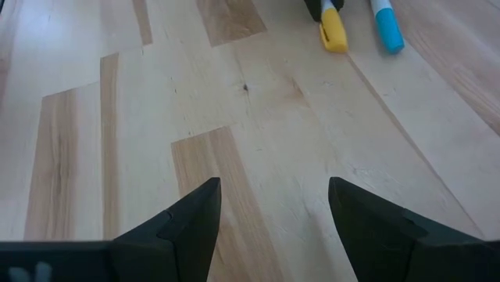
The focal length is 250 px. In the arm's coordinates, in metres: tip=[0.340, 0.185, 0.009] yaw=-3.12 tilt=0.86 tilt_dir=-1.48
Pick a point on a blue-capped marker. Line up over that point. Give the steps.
Blue-capped marker: pixel (391, 36)
Where the gripper would land: (276, 203)
Gap right in the picture ≈ 0.083 m
Gap up in the picture ≈ 0.109 m
Picture right, in the arm's axes = (cos(yaw), sin(yaw)) = (cos(-3.12), sin(-3.12)) = (-1.000, -0.022)
Picture up, in the arm's axes = (-sin(yaw), cos(yaw)) = (0.022, -1.000)
Move = gap right × picture right + gap up × picture up = 0.083 × (-1.000, -0.022) + 0.109 × (0.022, -1.000) = (-0.081, -0.111) m
New position = tip + move = (0.340, 0.185) + (-0.081, -0.111) = (0.259, 0.074) m
Distance to move = √((-0.081)² + (-0.111)²) = 0.137 m
Already lined up (within 0.02 m)? 0.137 ≥ 0.02, so no
